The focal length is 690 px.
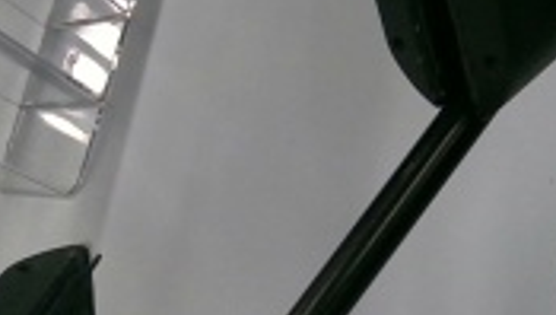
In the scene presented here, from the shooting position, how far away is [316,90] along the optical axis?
0.247m

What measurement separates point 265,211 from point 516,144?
0.084 m

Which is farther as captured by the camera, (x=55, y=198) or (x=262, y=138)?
(x=55, y=198)

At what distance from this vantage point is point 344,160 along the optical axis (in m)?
0.230

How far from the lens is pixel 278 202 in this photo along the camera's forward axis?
9.30 inches

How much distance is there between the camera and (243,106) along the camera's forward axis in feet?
0.857

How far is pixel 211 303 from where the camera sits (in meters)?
0.233

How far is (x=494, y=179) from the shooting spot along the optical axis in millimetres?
202

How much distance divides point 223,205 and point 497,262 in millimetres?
99

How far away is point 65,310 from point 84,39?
222 mm

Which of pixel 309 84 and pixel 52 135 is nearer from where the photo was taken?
pixel 309 84

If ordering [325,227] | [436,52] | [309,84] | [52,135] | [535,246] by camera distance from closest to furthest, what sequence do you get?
[436,52], [535,246], [325,227], [309,84], [52,135]

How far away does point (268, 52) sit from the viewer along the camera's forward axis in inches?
10.43

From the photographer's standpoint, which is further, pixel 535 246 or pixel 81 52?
pixel 81 52

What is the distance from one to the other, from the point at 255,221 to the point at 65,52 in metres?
0.109

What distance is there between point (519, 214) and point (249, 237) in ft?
0.292

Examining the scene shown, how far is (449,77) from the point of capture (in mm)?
112

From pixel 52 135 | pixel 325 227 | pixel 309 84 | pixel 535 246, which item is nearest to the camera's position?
pixel 535 246

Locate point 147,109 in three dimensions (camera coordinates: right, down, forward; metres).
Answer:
(-0.054, -0.019, 0.286)

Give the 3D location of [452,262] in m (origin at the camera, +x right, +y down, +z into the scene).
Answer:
(0.050, 0.030, 0.198)

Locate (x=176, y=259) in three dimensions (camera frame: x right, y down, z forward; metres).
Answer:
(-0.037, 0.037, 0.249)

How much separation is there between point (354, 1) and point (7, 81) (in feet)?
0.427

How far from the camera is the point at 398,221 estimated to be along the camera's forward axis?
0.108m
